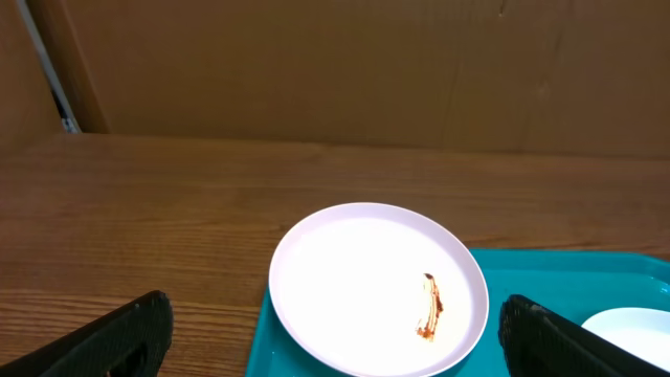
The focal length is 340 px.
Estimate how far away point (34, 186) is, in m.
0.460
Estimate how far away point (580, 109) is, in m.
0.565
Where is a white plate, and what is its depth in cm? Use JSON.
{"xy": [357, 256], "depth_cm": 33.8}
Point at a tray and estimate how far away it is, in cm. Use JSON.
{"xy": [582, 283], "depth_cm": 33.5}
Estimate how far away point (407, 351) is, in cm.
26.0
